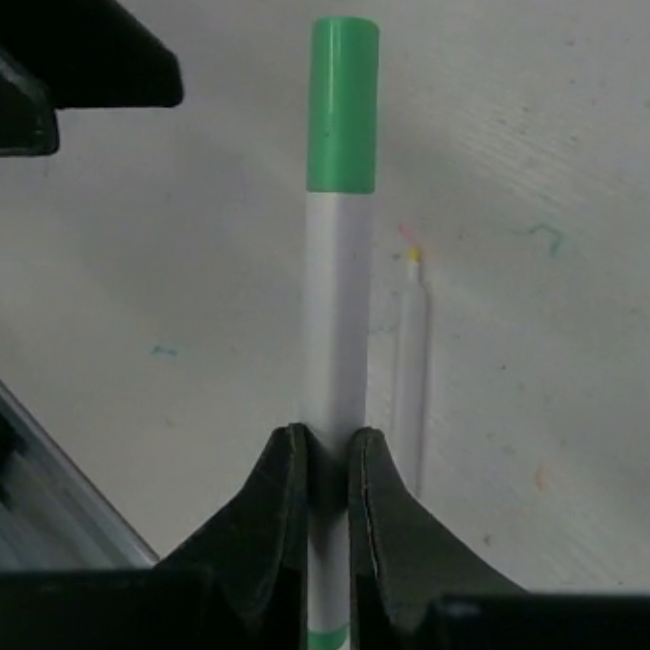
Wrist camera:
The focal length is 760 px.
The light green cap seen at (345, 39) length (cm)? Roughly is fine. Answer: 3
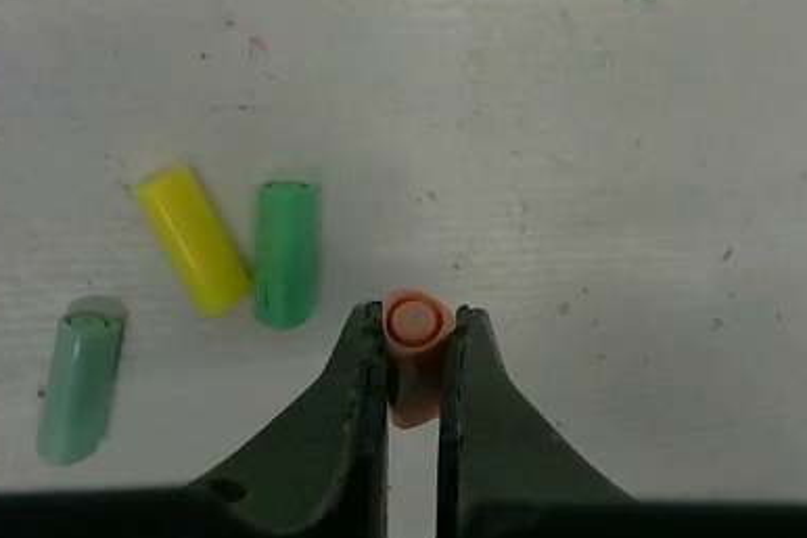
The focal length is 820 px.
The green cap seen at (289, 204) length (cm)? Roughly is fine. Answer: 3
